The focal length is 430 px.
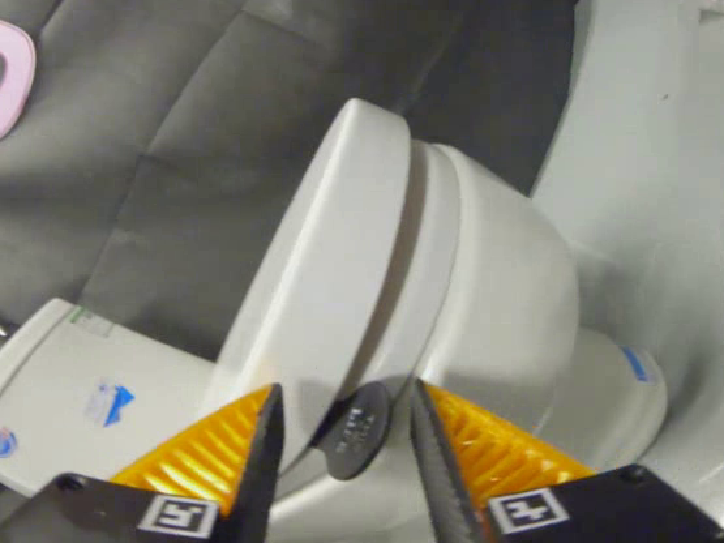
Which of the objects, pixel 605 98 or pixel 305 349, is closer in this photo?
pixel 305 349

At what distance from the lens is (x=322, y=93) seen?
642 mm

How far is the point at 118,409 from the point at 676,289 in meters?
0.685

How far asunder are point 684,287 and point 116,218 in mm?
872

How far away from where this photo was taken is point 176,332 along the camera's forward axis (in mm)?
746

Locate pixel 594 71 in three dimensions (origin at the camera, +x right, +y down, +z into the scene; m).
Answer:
(0.478, -0.449, 0.682)

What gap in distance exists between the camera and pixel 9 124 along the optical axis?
56.3 cm

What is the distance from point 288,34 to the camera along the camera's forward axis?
59.8cm

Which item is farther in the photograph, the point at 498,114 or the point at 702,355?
the point at 498,114

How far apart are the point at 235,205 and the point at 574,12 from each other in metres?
0.971

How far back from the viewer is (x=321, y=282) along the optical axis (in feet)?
0.479

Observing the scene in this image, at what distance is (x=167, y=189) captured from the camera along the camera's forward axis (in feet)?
2.168

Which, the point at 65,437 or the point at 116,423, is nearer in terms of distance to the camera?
the point at 65,437

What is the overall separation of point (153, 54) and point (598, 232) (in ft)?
2.636

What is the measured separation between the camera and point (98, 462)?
13.60 inches

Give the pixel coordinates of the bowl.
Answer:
[513, 287]

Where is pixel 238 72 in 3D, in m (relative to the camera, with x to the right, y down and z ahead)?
(-0.205, -0.370, 0.609)

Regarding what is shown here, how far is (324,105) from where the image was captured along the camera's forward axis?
0.649m
